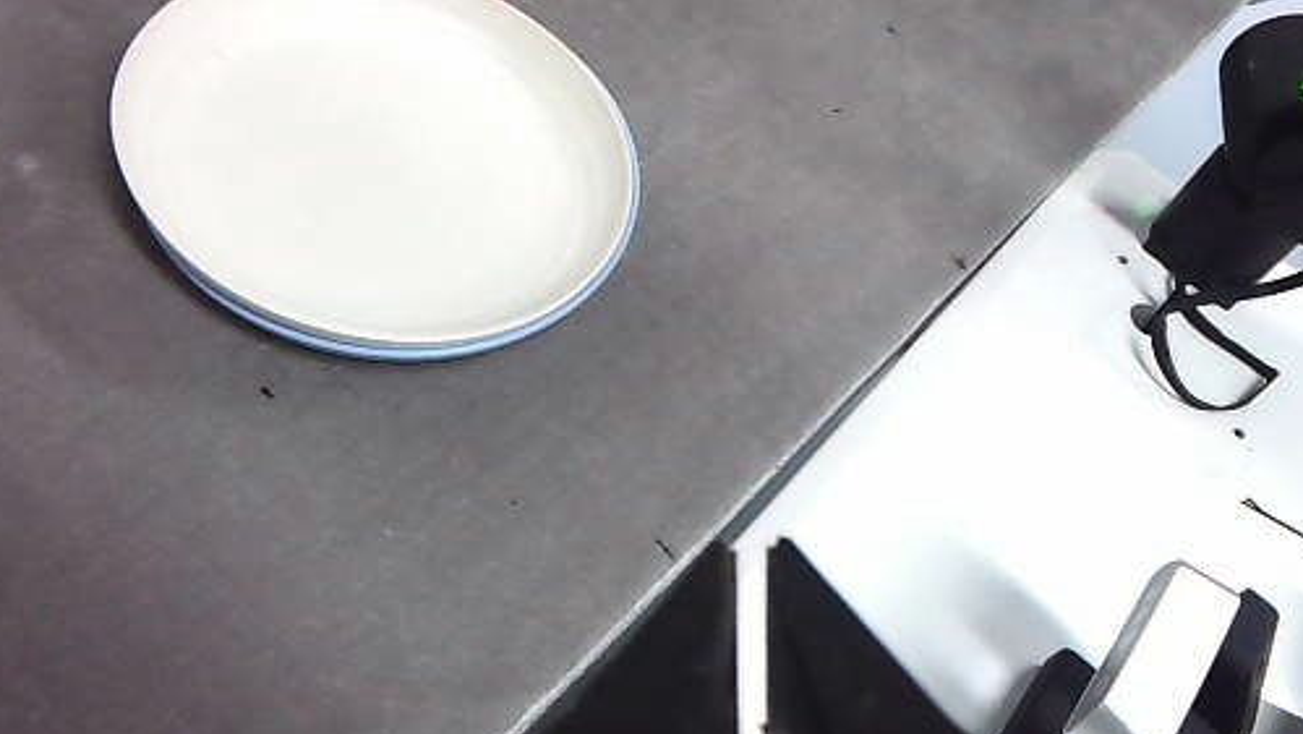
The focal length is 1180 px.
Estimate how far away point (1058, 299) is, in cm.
58.8
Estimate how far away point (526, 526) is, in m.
0.44
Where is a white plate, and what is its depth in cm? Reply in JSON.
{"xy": [377, 160], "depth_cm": 51.2}
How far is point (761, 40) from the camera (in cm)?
63.4
